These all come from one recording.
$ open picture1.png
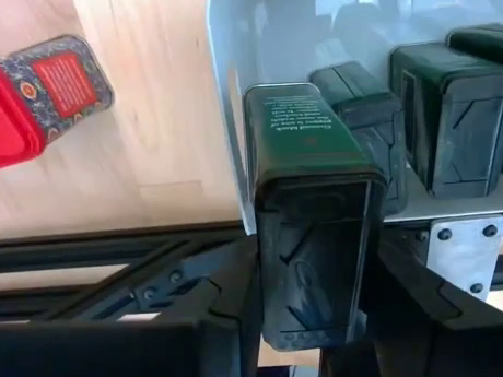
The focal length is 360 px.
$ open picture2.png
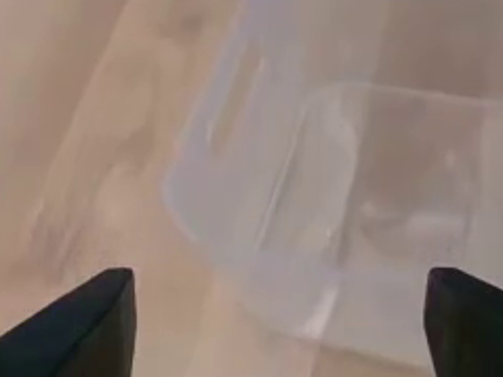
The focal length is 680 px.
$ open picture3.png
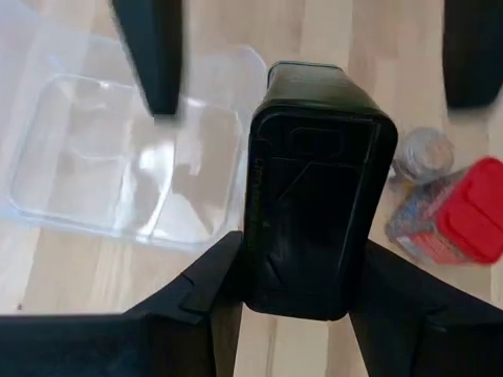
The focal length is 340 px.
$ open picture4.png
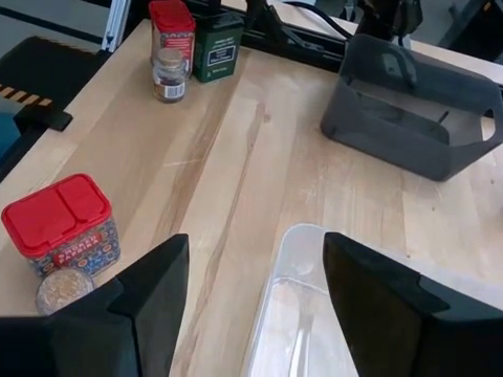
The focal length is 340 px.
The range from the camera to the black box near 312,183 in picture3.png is 77 millimetres.
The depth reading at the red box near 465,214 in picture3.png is 214 millimetres.
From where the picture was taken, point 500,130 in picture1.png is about 137 millimetres away.
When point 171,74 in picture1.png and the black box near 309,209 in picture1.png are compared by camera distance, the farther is point 171,74 in picture1.png.
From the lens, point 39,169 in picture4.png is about 336 millimetres away.
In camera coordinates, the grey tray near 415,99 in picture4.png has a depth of 509 millimetres.
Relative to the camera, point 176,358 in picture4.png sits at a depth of 264 millimetres.
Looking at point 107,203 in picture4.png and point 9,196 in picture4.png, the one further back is point 9,196 in picture4.png.
